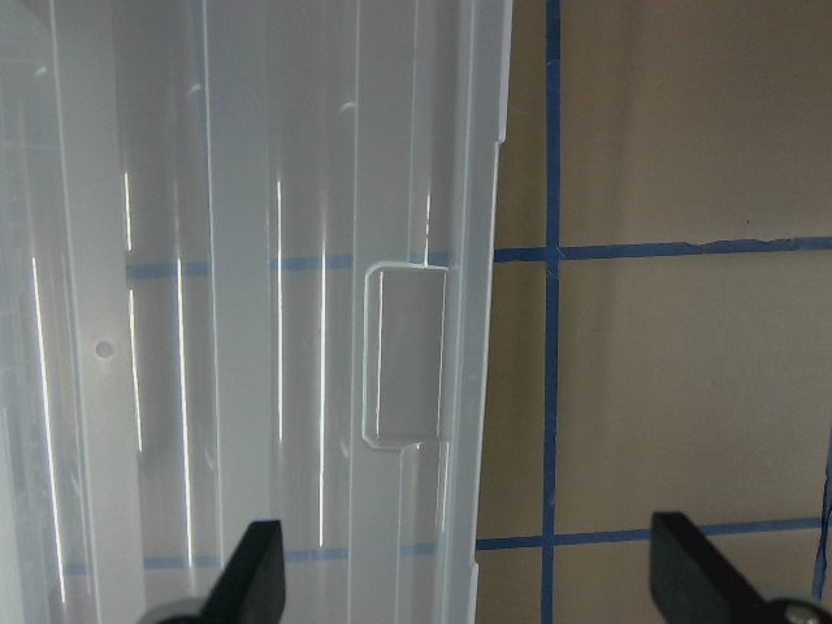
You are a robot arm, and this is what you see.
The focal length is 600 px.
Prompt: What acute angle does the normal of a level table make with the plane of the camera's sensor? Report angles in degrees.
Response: 78

